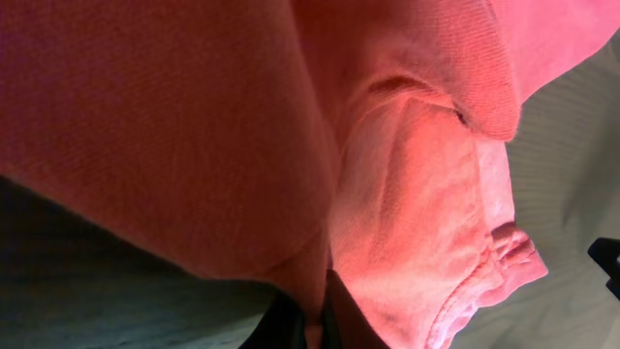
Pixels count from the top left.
less depth (the spot at x=329, y=271 vs the spot at x=538, y=116) = The spot at x=329, y=271
distance from the spot at x=548, y=209 to the spot at x=538, y=116 = 3.3 in
foreground pick, the spot at x=548, y=209 vs the spot at x=532, y=181 = The spot at x=532, y=181
